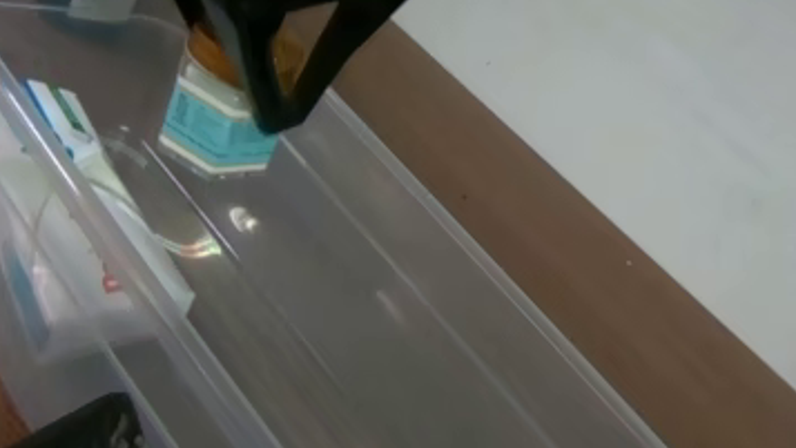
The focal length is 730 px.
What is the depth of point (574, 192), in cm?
66.7
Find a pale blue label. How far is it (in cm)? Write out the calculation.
Location: (217, 137)
Edges: (168, 110), (266, 159)
Size in pixels = √((266 - 168)² + (159 - 110)²) = 110 px
True size ≈ 3.7 cm
Depth = focal length × true size / size in pixels = 730 × 3.7 / 110 = 24.6 cm
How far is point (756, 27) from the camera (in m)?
0.586
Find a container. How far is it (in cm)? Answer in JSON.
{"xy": [391, 429], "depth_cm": 31.6}
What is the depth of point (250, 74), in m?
0.220
